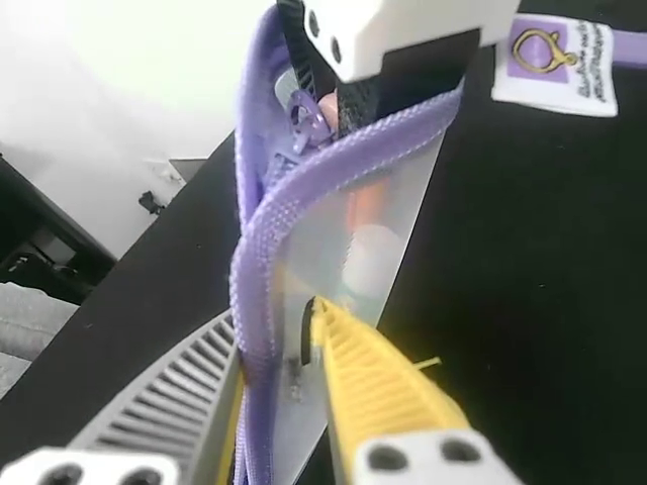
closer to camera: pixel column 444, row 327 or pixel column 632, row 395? That's pixel column 632, row 395.
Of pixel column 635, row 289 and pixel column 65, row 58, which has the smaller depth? Going with pixel column 635, row 289.
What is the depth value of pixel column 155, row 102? 1.37 meters from the camera.
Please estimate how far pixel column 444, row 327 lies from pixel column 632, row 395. ~0.10 meters
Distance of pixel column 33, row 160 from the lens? Maybe 1.49 meters.
